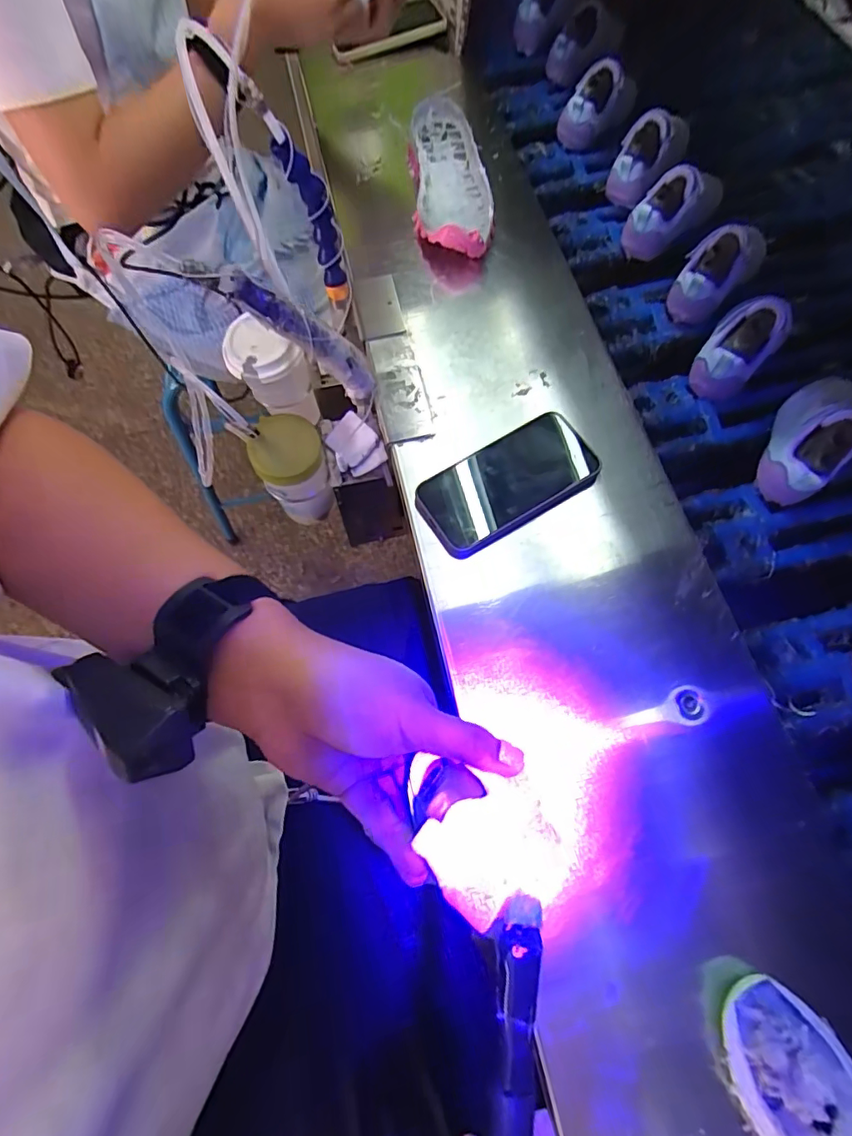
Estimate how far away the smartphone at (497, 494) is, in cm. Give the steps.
Edges: (430, 529), (582, 441)
Actual span across the line of sight ≈ 16.0 cm
Apparent span = √((582 − 430)² + (529 − 441)²) = 176 px
Focal length ≈ 510 px
Depth = focal length × actual span ÷ apparent span = 510 × 16.0 ÷ 176 = 46.4 cm
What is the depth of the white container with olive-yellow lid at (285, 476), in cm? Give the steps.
Edges: (276, 414), (306, 525)
Actual span across the line of sight ≈ 13.0 cm
Apparent span = √((306 − 276)² + (525 − 414)²) = 115 px
Depth = focal length × actual span ÷ apparent span = 510 × 13.0 ÷ 115 = 57.7 cm
